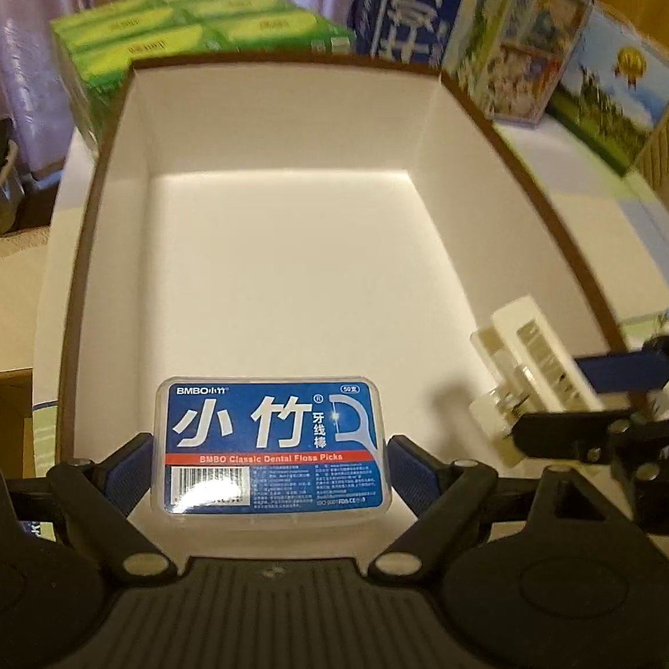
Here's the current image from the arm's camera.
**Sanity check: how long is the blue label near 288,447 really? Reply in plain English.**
I'd guess 73 millimetres.

